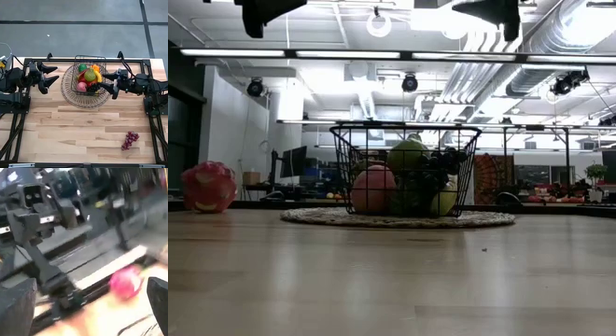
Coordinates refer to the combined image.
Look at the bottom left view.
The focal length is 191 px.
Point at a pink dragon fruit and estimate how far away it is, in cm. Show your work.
Location: (126, 282)
Edges: (111, 290), (140, 277)
Apparent span = √((140 - 111)² + (290 - 277)²) = 32 px
Physical span ≈ 10.2 cm
Distance from the camera = focal length · physical span / apparent span = 191 · 10.2 / 32 = 60.9 cm
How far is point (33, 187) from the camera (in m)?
0.401
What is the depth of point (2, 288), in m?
0.976
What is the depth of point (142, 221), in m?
3.653
